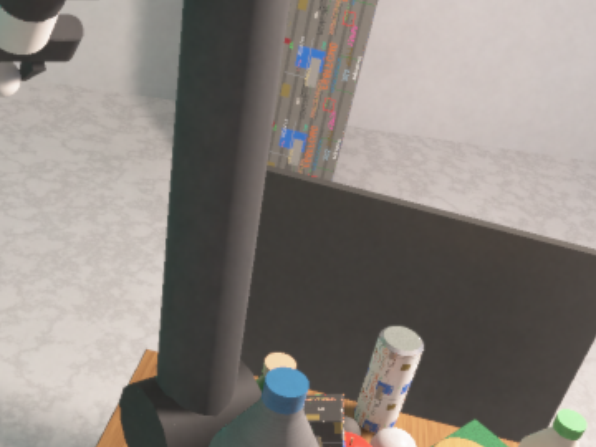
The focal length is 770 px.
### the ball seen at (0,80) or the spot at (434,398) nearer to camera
ball seen at (0,80)

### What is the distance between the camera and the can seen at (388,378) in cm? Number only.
88.1

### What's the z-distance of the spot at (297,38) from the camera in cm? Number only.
257.9

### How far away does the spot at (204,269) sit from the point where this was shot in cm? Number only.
54.4

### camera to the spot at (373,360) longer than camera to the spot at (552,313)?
no

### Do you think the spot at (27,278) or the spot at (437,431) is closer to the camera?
spot at (437,431)

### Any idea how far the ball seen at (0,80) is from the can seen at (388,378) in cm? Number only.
53.9

